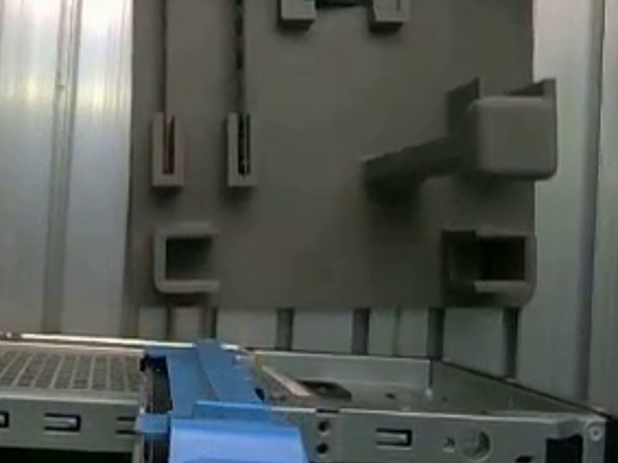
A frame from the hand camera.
From where the picture was taken, the surface at [557, 228] is about 486 mm away.
From where the picture was taken, the surface at [555, 459] is about 296 mm away.
From the camera's viewpoint, the closer of the surface at [579, 88] and the surface at [206, 459] is the surface at [206, 459].
The surface at [79, 49] and the surface at [206, 459] are 357 mm apart.
The surface at [79, 49] is at a depth of 429 mm.
The surface at [256, 92] sits 439 mm from the camera.
